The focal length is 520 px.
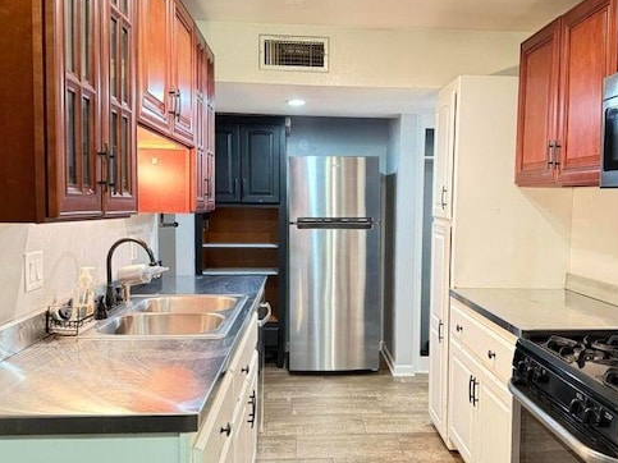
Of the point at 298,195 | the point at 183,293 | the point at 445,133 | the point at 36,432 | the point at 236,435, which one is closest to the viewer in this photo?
the point at 36,432

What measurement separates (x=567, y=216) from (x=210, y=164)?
81.7 inches

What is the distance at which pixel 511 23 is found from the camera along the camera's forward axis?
2965 mm

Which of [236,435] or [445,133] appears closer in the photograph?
[236,435]

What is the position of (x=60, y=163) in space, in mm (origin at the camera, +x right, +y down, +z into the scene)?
(-531, -147, 1172)

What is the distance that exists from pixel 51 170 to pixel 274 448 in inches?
89.6

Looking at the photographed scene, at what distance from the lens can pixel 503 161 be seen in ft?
9.21

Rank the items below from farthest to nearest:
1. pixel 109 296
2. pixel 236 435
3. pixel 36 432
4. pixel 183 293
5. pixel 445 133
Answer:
1. pixel 445 133
2. pixel 183 293
3. pixel 109 296
4. pixel 236 435
5. pixel 36 432

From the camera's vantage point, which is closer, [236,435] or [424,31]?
[236,435]

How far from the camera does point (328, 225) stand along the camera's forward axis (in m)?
4.20

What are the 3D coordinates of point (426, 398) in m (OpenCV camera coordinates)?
(0.85, 1.20, 3.71)

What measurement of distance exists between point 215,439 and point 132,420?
346 millimetres

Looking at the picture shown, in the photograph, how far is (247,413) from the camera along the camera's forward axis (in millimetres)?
2209

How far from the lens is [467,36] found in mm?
3079

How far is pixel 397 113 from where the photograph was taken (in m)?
4.10

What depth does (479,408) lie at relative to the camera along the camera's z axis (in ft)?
7.83

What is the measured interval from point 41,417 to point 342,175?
3264 millimetres

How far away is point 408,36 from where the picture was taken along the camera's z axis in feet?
10.1

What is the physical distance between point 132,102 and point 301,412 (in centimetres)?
249

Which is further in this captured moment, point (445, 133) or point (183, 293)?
point (445, 133)

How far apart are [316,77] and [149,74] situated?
55.6 inches

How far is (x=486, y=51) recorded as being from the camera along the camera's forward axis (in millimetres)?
3094

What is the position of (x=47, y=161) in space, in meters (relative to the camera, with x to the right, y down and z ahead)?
(-0.55, -0.15, 1.15)
